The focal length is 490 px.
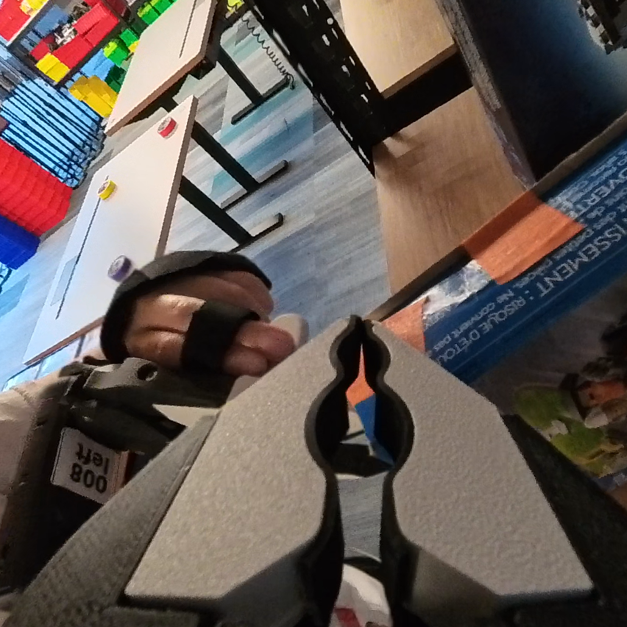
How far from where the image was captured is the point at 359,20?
668 mm

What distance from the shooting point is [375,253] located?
227.5 cm

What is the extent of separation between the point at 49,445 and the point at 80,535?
7.50 inches

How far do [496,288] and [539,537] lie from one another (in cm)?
7.7

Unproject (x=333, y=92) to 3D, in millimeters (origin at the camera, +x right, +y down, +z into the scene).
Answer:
(22, -190, 454)

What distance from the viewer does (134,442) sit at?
0.843 feet

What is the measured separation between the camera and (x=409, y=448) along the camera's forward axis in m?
0.085

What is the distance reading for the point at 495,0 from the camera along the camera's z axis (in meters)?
0.203

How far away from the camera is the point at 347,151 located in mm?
2888

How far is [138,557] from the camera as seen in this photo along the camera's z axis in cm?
6.9

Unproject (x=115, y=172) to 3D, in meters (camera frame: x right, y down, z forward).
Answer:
(-0.943, -0.666, 2.630)

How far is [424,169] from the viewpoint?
0.437m

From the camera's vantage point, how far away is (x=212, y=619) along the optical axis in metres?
0.060

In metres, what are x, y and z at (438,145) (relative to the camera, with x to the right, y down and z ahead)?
(0.114, -0.145, 0.441)
